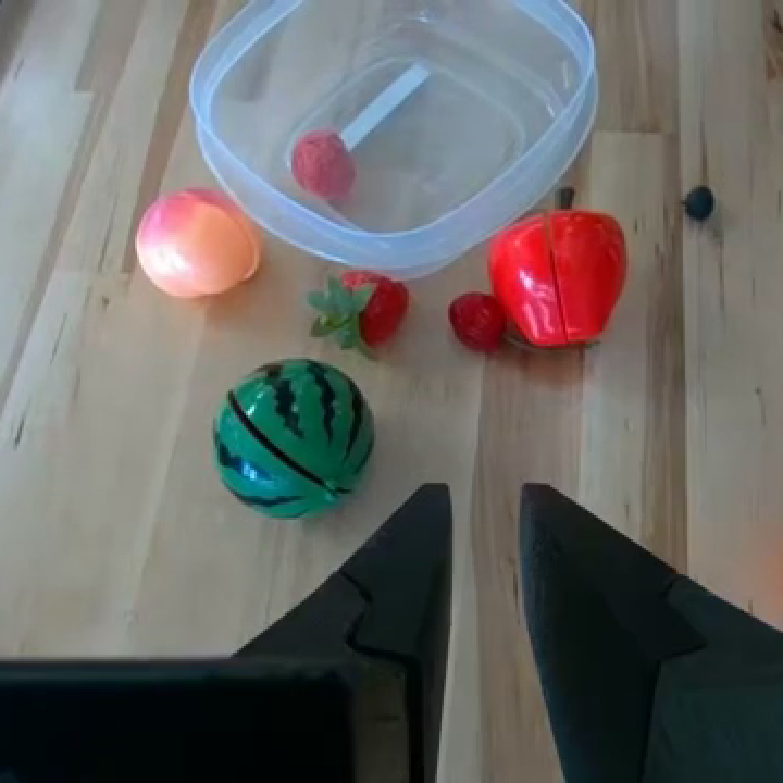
1. The arm nudges the peach-coloured ball located at (196, 242) directly toward the strawberry located at (364, 309). In which image direction does the peach-coloured ball located at (196, 242) move, right or left?
Right.
2. If objects in the photo were listed from top to bottom, which of the peach-coloured ball located at (196, 242) or the striped green ball located at (294, 436) would come later?
The striped green ball.
3. Is the gripper's right side, from the camera's view, the side facing the strawberry located at (364, 309)?
No.
4. Relative to the peach-coloured ball located at (196, 242), does the gripper go toward or away from it when sliding slightly left in the camera's view?
Toward.
5. Moving your eyes downward from the top of the picture, which do you hit first: the peach-coloured ball located at (196, 242) or the striped green ball located at (294, 436)?
The peach-coloured ball.
